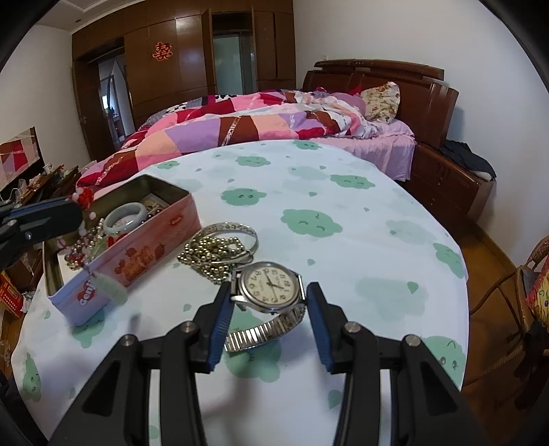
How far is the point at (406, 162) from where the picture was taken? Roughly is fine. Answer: 109 centimetres
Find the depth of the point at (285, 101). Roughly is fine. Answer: 121 centimetres
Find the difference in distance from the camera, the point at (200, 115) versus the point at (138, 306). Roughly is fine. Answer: 82 centimetres
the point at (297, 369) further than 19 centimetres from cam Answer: no
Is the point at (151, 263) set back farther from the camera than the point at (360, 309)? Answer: yes
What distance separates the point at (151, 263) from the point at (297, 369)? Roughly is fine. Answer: 18 centimetres
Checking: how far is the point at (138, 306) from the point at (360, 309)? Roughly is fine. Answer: 20 centimetres
